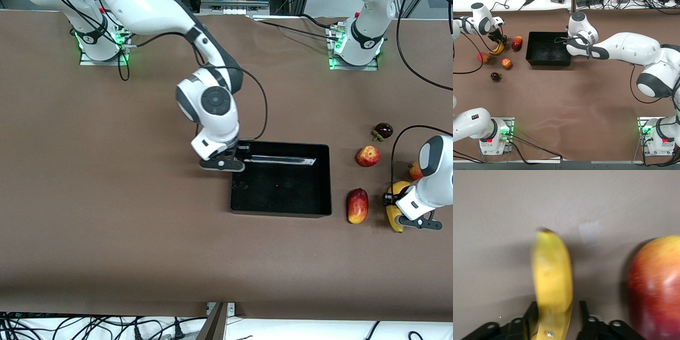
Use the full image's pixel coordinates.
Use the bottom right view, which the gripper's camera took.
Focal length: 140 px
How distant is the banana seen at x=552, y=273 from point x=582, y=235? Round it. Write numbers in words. Six centimetres.
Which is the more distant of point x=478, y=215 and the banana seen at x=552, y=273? Point x=478, y=215.
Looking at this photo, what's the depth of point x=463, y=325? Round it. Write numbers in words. Nineteen centimetres.
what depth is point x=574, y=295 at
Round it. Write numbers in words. Eighteen centimetres.
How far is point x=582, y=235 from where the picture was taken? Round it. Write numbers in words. Seventeen centimetres.
